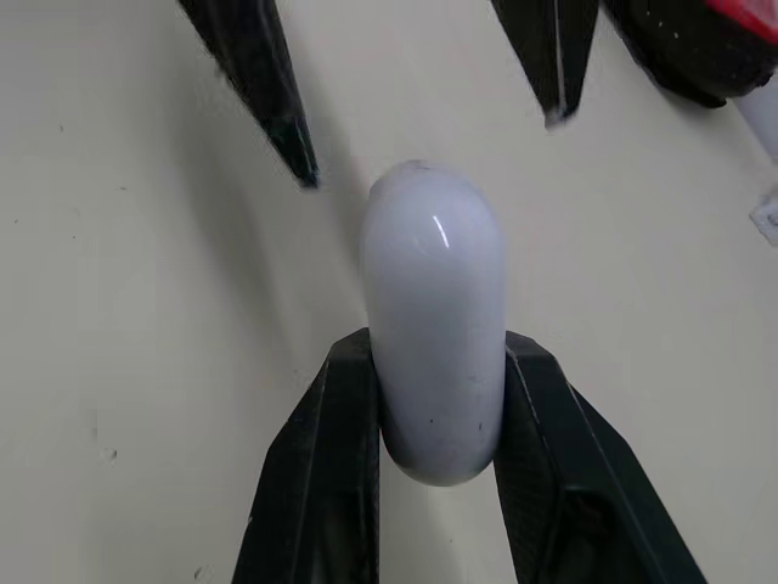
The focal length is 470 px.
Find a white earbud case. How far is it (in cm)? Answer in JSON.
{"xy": [435, 269], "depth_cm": 6.3}
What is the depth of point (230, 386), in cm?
15.1
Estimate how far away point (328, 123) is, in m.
0.222
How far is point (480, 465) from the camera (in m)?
0.074
